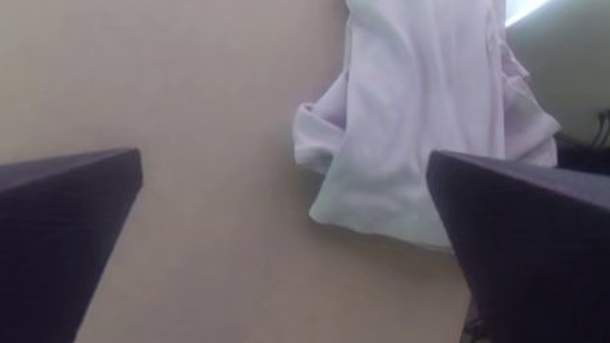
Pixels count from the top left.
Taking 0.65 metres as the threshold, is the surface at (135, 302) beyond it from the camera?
Nope
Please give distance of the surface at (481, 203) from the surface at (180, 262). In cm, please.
Roughly 30.4 centimetres
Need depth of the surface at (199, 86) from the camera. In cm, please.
Roughly 37.8 centimetres
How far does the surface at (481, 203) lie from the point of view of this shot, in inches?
Roughly 3.5 inches
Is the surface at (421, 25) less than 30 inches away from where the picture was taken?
Yep
